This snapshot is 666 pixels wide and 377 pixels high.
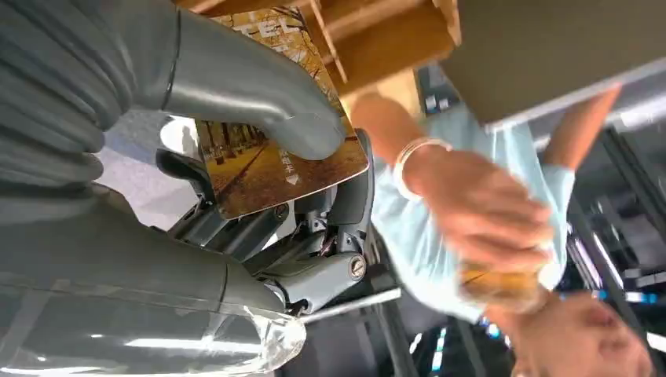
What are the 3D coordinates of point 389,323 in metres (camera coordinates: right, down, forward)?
(0.545, 1.299, 3.327)

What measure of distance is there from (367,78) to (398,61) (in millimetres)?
31

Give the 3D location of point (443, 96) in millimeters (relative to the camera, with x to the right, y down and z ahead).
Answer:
(198, -171, 612)

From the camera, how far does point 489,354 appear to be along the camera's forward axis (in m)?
3.131

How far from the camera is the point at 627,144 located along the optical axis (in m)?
3.393

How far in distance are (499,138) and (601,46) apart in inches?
15.38

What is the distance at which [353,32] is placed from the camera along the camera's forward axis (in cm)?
32.2

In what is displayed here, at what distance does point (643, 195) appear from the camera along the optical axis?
3.250 meters

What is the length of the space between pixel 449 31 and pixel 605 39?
0.134 metres

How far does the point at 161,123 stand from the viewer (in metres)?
1.639

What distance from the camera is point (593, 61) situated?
279mm

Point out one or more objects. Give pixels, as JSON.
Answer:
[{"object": "card", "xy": [271, 162]}]

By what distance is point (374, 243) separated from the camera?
1.502m

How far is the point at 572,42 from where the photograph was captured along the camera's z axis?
11.92 inches

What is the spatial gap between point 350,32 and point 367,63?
4.0cm
